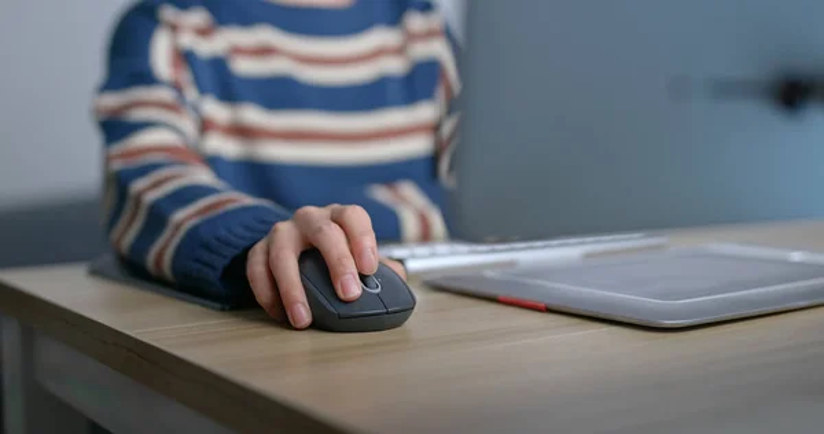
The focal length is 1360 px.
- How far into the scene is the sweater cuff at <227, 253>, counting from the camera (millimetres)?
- ~1195 millimetres.
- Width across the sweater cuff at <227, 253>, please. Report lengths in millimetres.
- ~93 millimetres.
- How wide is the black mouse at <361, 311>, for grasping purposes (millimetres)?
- ~61 millimetres.
